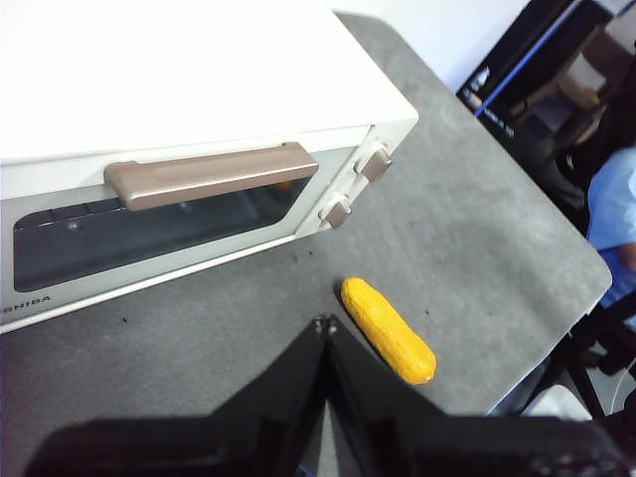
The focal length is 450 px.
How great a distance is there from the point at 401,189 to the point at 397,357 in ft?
1.016

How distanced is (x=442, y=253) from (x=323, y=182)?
29.7 cm

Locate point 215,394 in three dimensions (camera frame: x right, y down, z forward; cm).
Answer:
(-9.4, 13.2, 38.5)

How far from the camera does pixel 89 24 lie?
0.279 meters

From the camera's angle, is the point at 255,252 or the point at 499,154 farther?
the point at 499,154

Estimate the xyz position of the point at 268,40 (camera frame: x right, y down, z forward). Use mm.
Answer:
(-45, -159, 363)

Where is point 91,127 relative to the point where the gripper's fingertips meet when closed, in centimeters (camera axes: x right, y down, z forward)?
(-11.9, -8.6, 10.7)

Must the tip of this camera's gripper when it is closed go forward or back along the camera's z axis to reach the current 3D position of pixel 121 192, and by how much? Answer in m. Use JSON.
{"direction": "forward", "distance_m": 0.111}

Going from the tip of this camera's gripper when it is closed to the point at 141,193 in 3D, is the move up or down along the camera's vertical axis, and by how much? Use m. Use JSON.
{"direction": "up", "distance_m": 0.054}

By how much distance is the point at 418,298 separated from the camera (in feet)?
1.870

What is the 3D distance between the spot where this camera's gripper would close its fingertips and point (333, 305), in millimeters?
380

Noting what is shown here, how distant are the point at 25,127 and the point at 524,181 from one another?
2.880ft

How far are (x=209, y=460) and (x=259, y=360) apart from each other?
38.4cm

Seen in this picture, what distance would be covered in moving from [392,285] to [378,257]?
0.041 meters

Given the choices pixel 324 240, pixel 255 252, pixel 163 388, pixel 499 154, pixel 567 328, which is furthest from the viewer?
pixel 499 154

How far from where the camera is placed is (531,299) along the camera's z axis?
0.679 m

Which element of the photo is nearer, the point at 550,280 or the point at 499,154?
the point at 550,280

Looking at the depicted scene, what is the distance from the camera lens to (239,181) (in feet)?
0.893

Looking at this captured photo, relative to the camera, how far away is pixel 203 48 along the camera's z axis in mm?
316

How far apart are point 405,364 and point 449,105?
2.200 ft

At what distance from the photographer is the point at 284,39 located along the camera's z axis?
0.374 m

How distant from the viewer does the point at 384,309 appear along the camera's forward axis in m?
0.483

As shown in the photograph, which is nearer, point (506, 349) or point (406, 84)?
point (506, 349)

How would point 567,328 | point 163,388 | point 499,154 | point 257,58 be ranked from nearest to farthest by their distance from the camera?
1. point 257,58
2. point 163,388
3. point 567,328
4. point 499,154

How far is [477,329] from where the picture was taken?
1.924 ft

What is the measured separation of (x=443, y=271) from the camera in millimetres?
624

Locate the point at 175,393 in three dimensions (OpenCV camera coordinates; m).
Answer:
(-0.123, 0.126, 0.371)
